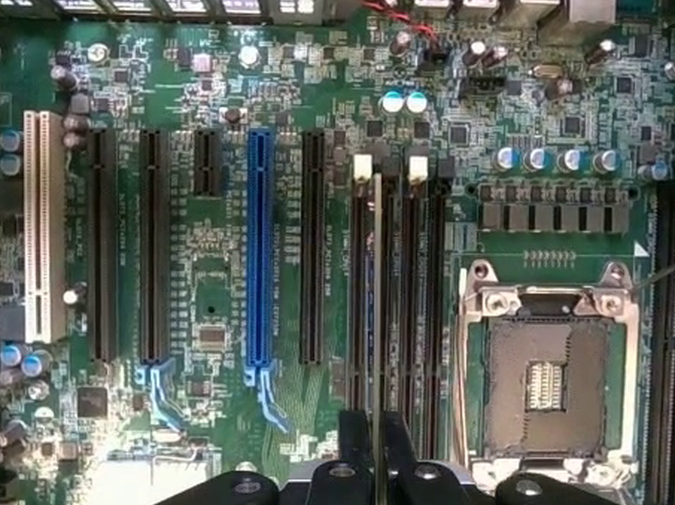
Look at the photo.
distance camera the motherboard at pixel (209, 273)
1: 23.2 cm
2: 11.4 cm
1
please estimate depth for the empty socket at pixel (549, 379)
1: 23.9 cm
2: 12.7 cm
1
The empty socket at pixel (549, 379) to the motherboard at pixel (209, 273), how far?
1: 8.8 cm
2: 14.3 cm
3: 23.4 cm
2
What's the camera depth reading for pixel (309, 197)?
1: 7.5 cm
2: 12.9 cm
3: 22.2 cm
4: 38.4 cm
3
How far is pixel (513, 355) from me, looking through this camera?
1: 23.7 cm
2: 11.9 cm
1
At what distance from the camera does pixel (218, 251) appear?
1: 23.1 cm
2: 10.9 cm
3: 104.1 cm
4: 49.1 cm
1
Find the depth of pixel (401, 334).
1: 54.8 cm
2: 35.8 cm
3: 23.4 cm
3
